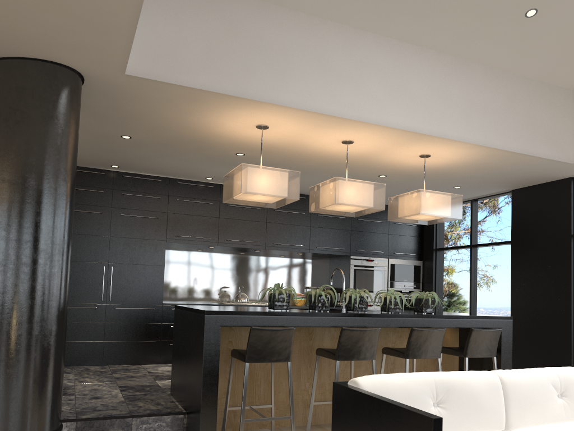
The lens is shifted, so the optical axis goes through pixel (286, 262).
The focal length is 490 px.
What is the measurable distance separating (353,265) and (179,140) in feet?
12.3

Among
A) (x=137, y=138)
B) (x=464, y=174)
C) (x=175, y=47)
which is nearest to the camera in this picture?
(x=175, y=47)

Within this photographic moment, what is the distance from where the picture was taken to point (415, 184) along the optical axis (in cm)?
663

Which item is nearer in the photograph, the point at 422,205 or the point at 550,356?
the point at 422,205

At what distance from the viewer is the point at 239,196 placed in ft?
14.7

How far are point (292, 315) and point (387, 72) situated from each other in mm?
2345

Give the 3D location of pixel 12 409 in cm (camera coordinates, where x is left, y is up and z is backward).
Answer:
(178, -95, -321)

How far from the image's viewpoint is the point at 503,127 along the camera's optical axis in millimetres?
4997

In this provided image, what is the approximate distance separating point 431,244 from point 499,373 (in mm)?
5470

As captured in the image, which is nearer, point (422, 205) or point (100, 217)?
point (422, 205)

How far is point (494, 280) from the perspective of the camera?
7067mm

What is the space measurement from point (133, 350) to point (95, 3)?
183 inches

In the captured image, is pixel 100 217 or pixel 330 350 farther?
pixel 100 217

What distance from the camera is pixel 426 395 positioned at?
2649mm

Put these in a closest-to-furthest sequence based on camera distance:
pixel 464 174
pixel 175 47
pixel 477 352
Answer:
pixel 175 47
pixel 477 352
pixel 464 174

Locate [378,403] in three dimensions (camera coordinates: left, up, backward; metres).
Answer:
(-0.42, -0.65, -2.27)

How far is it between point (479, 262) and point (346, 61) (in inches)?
167

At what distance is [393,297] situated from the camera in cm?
459

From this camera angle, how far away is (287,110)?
413 centimetres

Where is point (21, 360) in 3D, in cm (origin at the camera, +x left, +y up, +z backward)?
(174, -63, -323)

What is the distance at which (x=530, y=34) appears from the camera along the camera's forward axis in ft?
15.0

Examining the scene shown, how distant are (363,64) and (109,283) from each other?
408cm

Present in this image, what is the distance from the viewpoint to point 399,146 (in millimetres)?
4985
